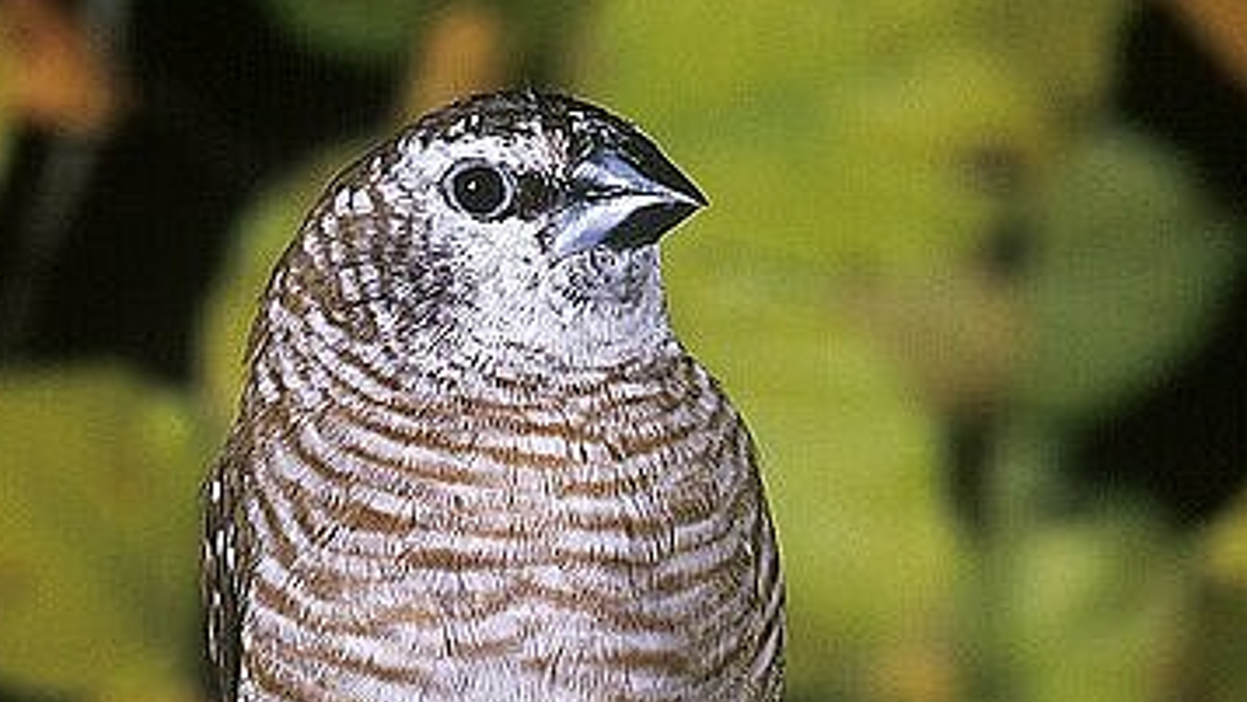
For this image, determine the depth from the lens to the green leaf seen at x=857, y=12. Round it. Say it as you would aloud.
thirty-three centimetres
